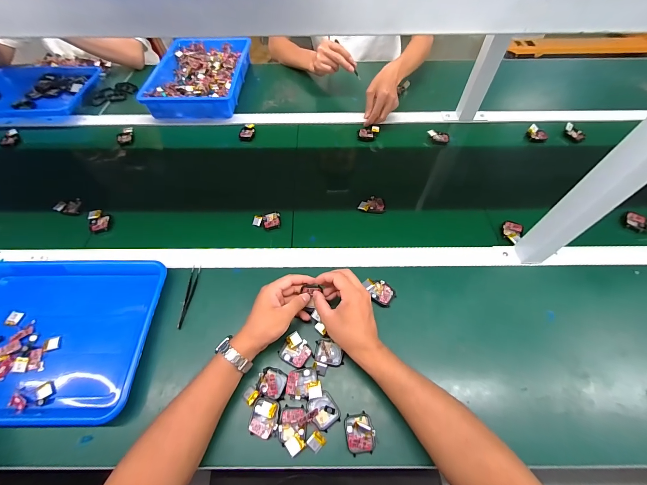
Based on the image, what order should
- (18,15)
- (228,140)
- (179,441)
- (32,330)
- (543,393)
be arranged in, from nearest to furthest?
(18,15) < (179,441) < (543,393) < (32,330) < (228,140)

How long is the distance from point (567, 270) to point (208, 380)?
24.40 inches

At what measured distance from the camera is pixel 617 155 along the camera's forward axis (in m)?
0.355

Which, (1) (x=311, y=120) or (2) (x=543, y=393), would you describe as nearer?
(2) (x=543, y=393)

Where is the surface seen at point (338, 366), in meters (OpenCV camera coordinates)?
(0.023, 0.190, 0.440)

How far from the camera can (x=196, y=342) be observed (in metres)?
0.472

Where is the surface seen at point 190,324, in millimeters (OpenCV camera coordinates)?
(-222, 138, 480)

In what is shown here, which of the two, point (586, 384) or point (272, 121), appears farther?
point (272, 121)

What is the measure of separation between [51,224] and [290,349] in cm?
69.1

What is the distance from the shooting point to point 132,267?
0.504 meters

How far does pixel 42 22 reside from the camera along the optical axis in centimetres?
25.3

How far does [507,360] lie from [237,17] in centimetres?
55.7

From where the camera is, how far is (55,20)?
252 mm

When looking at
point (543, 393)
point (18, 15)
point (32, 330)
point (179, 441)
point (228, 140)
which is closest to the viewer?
point (18, 15)

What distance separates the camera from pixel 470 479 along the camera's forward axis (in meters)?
0.320

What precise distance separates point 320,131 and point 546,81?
3.114ft

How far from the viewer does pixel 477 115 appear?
2.514 ft

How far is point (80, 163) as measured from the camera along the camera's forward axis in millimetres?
1353

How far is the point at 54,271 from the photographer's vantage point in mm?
508

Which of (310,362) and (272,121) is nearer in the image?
(310,362)

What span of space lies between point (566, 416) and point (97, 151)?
1420mm

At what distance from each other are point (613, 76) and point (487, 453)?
116.7 centimetres

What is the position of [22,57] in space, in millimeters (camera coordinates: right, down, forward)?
(-955, -587, 910)
